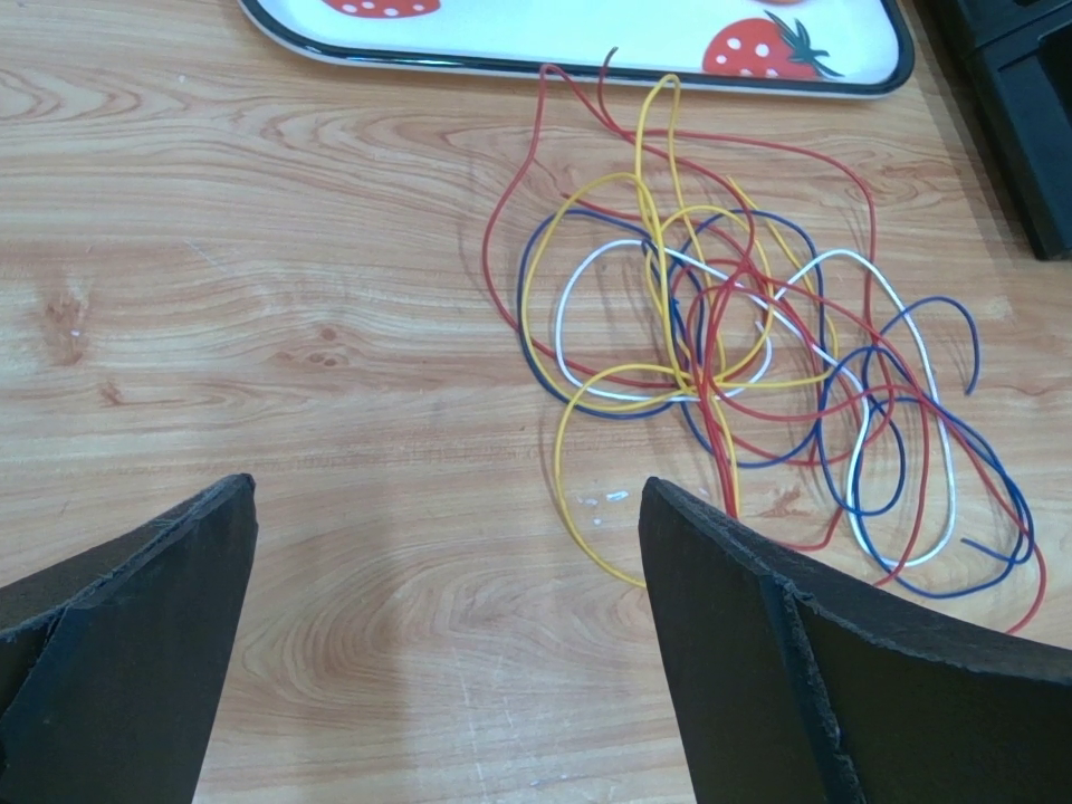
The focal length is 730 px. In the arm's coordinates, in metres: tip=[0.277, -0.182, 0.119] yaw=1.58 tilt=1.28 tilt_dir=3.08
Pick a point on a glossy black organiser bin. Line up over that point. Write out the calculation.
Glossy black organiser bin: pixel (1052, 54)
Going straight down, the gripper lands at: (375, 585)
Offset right in the picture ≈ 0.324 m
Offset up in the picture ≈ 0.272 m
Picture right, in the arm's axes = (cos(yaw), sin(yaw)) = (cos(1.58), sin(1.58)) = (-0.009, 1.000)
Picture up, in the arm's axes = (-sin(yaw), cos(yaw)) = (-1.000, -0.009)
Move = offset right * picture right + offset up * picture up = 0.324 * (-0.009, 1.000) + 0.272 * (-1.000, -0.009) = (-0.275, 0.322) m
New position = tip + move = (0.277, -0.182) + (-0.275, 0.322) = (0.002, 0.140) m
Distance to move = sqrt((-0.275)^2 + 0.322^2) = 0.423 m
Lined up before moving (within 0.02 m)? 0.423 >= 0.02, so no
